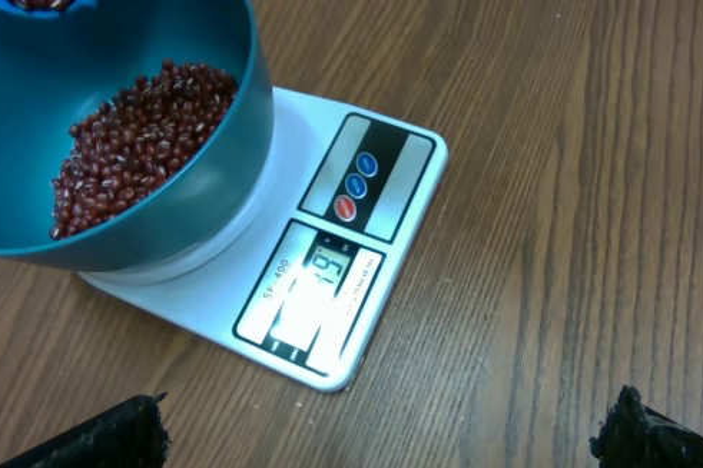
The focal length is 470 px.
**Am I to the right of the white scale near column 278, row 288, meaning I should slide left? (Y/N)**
Y

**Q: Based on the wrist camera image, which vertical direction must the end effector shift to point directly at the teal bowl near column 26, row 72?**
up

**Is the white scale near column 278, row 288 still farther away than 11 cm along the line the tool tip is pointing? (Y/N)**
Y

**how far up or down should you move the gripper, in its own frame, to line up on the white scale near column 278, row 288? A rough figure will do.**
5 cm down

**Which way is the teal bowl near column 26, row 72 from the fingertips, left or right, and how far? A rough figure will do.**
20 cm to the left

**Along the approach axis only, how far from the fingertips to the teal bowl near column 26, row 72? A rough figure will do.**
~19 cm

